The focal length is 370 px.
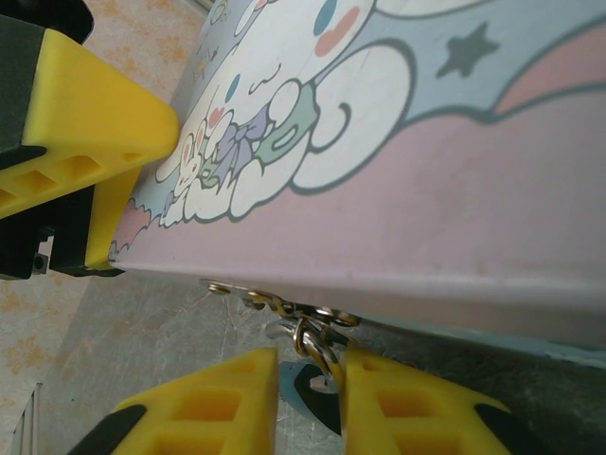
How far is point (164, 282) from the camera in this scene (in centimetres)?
30.2

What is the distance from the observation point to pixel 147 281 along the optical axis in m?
0.34

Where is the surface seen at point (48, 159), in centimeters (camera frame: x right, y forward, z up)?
(-6.8, 9.6, 1.7)

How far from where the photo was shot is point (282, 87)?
0.06 m

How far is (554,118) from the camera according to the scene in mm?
26

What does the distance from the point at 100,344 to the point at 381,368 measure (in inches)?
15.39

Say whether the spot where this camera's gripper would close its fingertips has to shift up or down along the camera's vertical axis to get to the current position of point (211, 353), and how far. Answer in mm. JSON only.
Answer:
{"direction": "down", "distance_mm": 34}

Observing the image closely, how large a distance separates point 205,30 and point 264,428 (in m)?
0.15

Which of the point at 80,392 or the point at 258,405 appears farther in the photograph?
the point at 80,392

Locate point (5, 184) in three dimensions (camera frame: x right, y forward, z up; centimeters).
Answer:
(-8.0, 9.7, 1.1)

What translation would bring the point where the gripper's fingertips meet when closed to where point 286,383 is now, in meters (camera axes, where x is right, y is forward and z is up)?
(-0.006, 0.011, -0.010)

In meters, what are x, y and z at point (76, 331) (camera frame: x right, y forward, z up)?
(-0.315, 0.500, -0.146)

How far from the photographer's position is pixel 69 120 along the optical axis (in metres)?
0.09

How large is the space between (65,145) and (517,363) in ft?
0.41

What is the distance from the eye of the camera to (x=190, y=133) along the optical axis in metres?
0.11

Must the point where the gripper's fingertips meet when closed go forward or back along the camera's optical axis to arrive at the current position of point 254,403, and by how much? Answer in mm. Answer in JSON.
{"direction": "back", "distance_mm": 29}

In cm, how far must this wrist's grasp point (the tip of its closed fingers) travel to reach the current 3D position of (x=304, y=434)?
5.2

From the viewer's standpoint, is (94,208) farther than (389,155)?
Yes

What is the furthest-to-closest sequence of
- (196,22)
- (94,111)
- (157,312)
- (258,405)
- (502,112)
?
(196,22), (157,312), (94,111), (258,405), (502,112)

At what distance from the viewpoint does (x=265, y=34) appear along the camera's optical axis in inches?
3.33

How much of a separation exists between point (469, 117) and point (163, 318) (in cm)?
28.2

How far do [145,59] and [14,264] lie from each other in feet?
2.05

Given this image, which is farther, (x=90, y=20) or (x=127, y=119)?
(x=90, y=20)

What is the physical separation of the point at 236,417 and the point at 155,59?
2.430ft

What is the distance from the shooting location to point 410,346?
111 millimetres

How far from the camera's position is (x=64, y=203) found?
165 mm

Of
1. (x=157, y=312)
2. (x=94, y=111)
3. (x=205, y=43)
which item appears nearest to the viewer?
(x=94, y=111)
